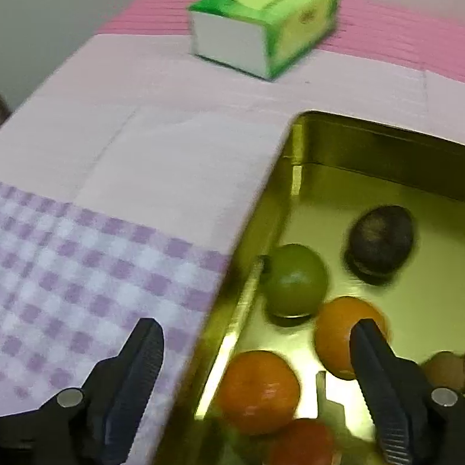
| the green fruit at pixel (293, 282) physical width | 3.4 centimetres. |
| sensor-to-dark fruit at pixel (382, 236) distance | 19.0 centimetres. |
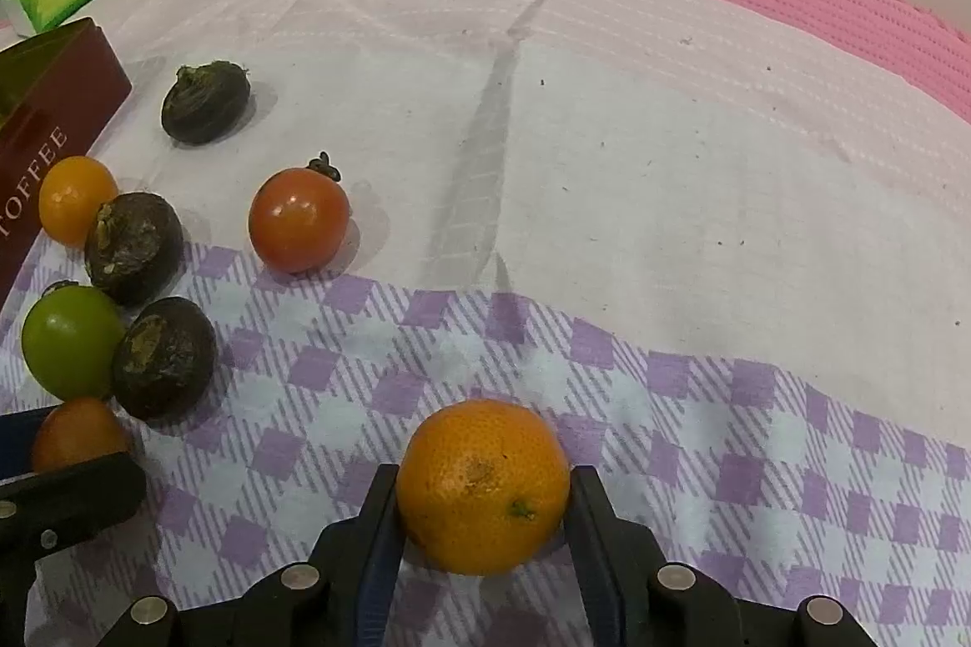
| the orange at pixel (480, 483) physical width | 3.6 centimetres. |
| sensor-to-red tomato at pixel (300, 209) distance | 13.5 centimetres. |
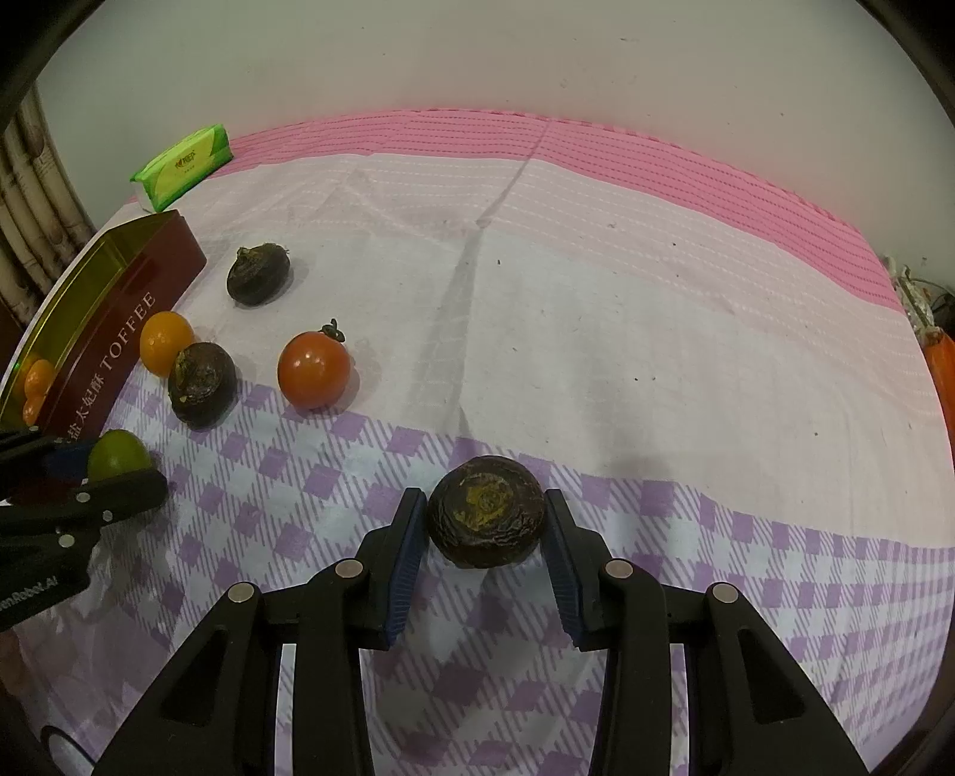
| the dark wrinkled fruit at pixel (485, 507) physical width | 3.6 centimetres. |
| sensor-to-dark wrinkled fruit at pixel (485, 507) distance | 10.5 centimetres. |
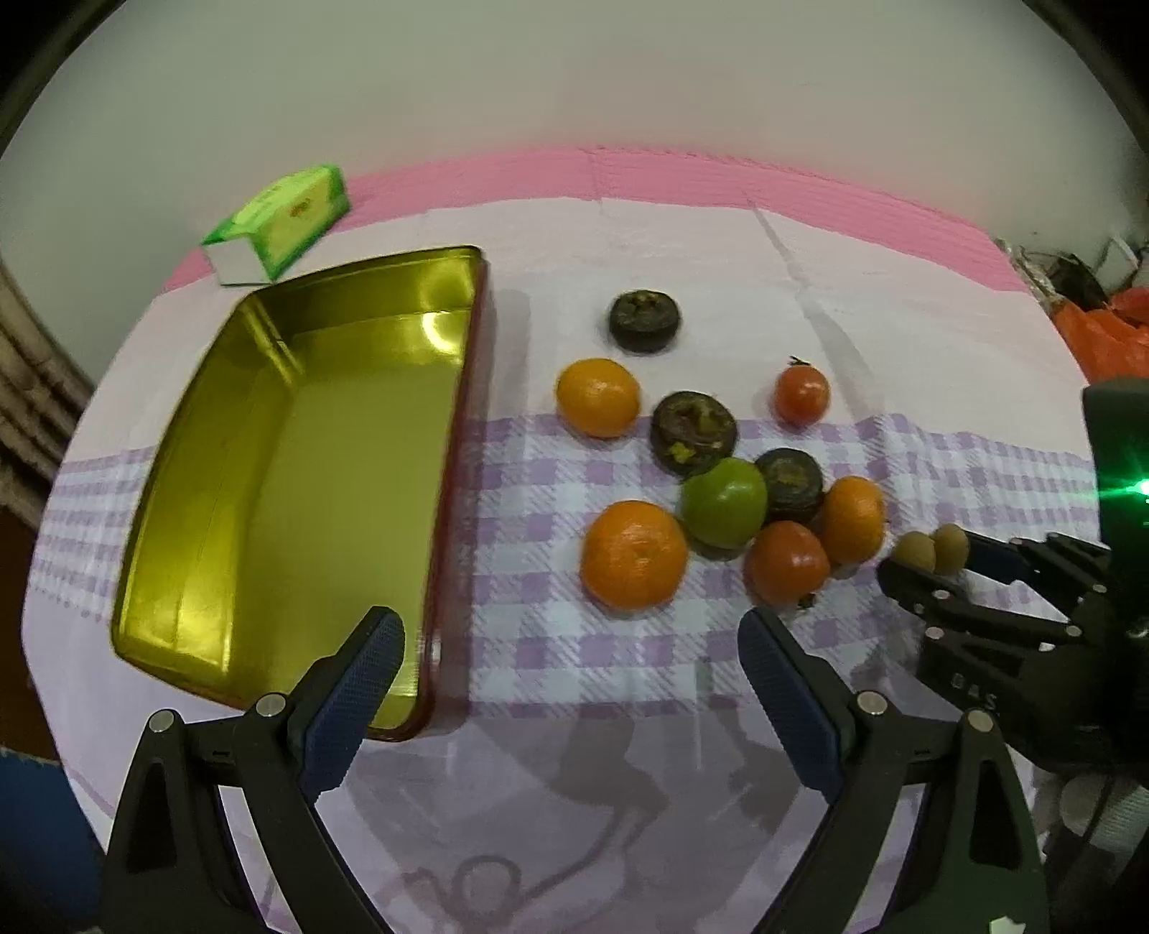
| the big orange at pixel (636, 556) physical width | 3.8 centimetres. |
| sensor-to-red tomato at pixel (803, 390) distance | 19.6 centimetres. |
